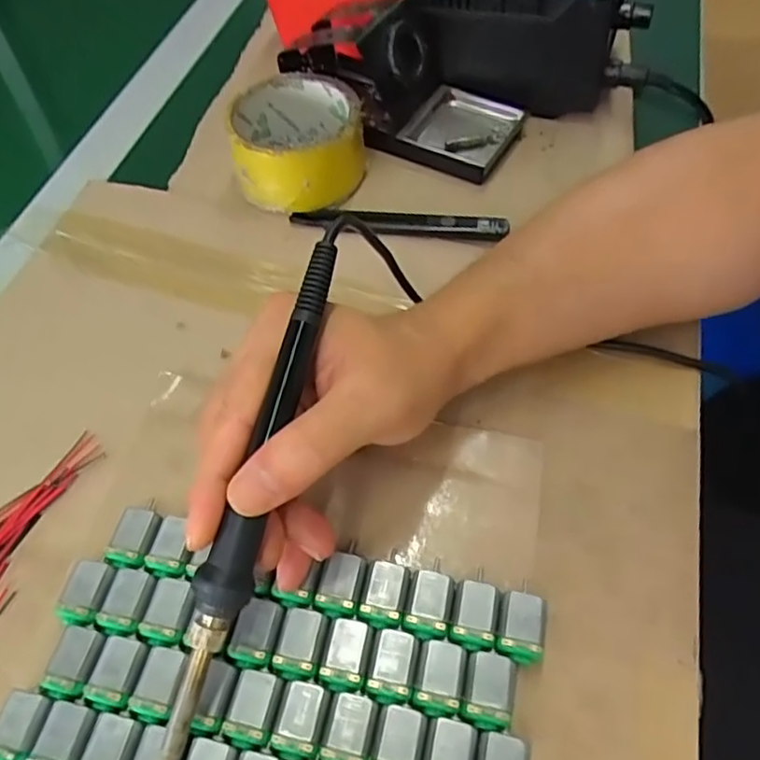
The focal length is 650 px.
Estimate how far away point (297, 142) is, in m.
0.40
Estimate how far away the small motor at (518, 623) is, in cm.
27.1
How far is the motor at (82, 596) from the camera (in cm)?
28.4
